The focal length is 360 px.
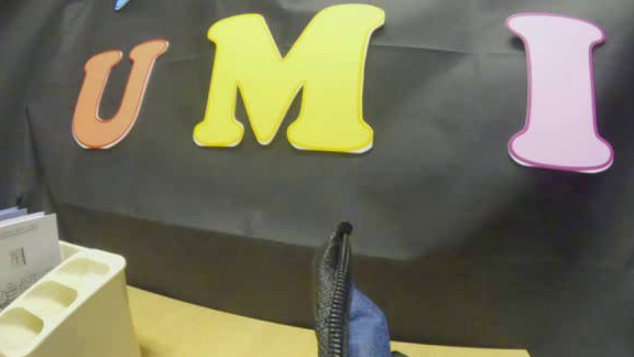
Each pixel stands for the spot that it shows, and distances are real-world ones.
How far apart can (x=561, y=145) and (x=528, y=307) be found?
306mm

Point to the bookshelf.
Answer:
(69, 336)

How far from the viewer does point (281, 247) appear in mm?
581

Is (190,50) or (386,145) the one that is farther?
(190,50)

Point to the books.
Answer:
(1, 260)

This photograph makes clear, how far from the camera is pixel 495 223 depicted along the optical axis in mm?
465

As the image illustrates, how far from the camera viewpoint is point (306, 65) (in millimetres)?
588

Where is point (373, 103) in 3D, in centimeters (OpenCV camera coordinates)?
(8.6, -13.8, 54.6)

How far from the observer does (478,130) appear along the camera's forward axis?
477 mm

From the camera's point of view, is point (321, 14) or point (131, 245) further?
point (131, 245)

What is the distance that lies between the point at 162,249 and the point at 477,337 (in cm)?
64.0

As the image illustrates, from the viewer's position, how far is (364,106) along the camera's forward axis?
551mm

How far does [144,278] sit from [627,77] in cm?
102.2

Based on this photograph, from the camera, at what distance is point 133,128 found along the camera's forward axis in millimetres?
711

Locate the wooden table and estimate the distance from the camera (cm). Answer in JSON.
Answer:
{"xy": [223, 353], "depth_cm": 48.6}

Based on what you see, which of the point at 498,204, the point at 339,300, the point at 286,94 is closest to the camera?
the point at 339,300

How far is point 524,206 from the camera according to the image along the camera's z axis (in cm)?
44.7

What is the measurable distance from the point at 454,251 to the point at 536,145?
221 mm

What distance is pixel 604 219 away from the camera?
15.66 inches

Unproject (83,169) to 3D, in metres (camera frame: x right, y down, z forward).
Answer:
(-0.605, -0.055, 0.756)
